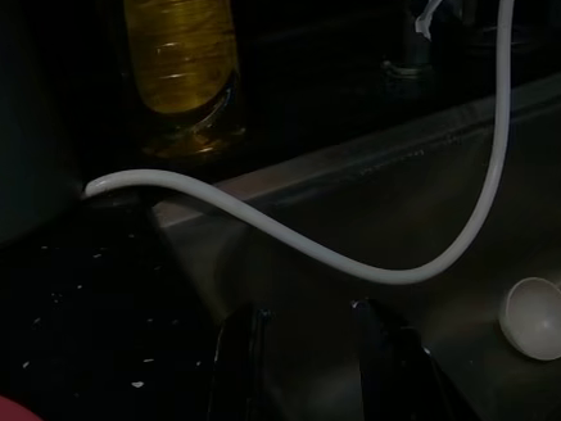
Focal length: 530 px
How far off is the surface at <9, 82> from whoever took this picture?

25.4 cm

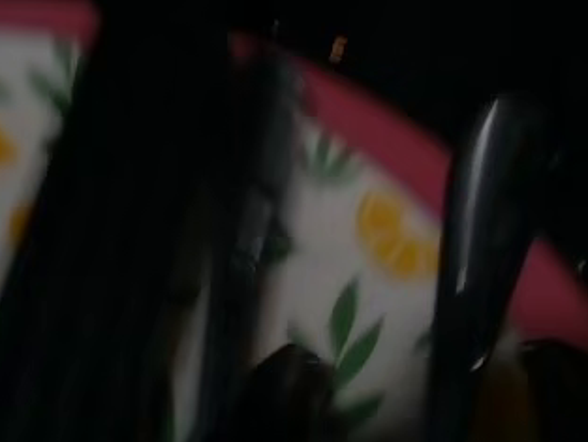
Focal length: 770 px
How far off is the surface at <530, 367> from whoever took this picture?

10.3 cm

